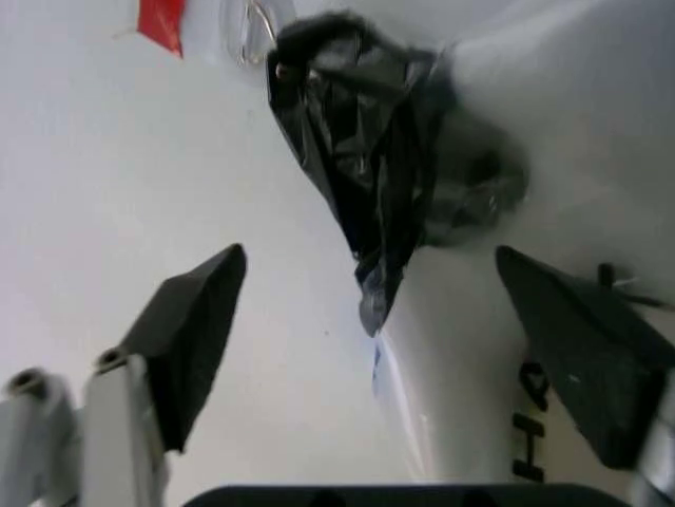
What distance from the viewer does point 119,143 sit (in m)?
0.218

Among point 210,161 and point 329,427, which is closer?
point 210,161

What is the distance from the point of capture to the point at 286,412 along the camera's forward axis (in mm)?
310

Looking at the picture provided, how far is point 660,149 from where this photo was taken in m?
0.117

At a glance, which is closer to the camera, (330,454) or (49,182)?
(49,182)

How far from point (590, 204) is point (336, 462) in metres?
0.267

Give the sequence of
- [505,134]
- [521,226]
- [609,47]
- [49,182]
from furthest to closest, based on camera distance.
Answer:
[49,182] → [521,226] → [505,134] → [609,47]

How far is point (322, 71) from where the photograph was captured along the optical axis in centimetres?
13.9

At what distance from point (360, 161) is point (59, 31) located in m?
0.185

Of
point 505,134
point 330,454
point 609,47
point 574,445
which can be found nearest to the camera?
point 609,47

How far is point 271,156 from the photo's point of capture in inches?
7.65

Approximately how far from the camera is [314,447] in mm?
325

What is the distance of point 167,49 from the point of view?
18.1 centimetres

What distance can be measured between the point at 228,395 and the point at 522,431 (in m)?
0.246

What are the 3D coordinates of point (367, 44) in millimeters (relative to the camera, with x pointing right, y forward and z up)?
(13, 130, 61)

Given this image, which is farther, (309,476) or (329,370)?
(309,476)

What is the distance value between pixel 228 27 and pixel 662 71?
172 mm

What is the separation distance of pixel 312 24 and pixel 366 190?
0.183 feet

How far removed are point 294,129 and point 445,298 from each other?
0.335ft

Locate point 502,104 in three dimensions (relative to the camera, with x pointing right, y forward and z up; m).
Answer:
(0.066, 0.131, 0.045)

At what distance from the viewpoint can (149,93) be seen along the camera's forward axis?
19.6 centimetres

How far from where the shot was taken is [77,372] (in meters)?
0.382

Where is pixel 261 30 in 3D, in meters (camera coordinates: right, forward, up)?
(-0.034, 0.162, 0.081)
